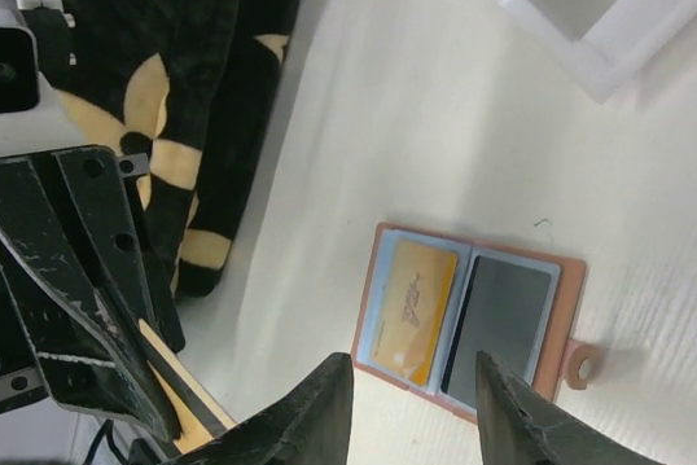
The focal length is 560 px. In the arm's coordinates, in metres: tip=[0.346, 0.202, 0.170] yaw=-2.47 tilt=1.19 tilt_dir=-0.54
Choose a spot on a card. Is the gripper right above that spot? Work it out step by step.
Card: pixel (421, 271)
Going straight down, the gripper lands at: (640, 375)
Gap right in the picture ~ -0.132 m
Gap up in the picture ~ 0.070 m
Picture right, in the arm's axes = (cos(yaw), sin(yaw)) = (cos(-2.47), sin(-2.47)) = (-0.783, -0.622)
Picture up, in the arm's axes = (-sin(yaw), cos(yaw)) = (0.622, -0.783)
Move = gap right * picture right + gap up * picture up = -0.132 * (-0.783, -0.622) + 0.070 * (0.622, -0.783) = (0.147, 0.027) m
Target = tip + move = (0.346, 0.202) + (0.147, 0.027) = (0.493, 0.229) m
Length of the move = sqrt(0.147**2 + 0.027**2) = 0.149 m
Lined up (within 0.02 m)? 0.149 >= 0.02, so no
